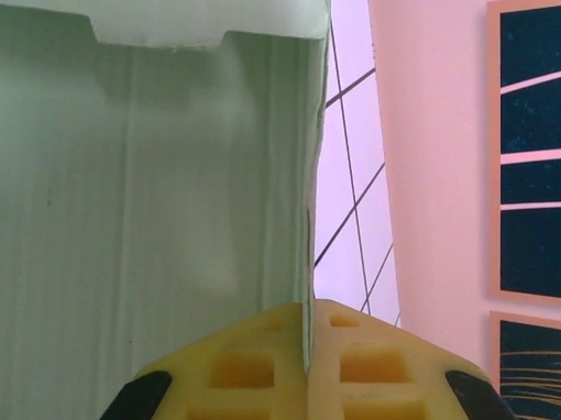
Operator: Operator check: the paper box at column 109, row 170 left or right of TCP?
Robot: left
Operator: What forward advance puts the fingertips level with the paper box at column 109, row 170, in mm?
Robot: 19 mm
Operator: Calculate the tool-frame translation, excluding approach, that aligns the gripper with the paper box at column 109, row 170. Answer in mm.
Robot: left by 44 mm, up by 27 mm
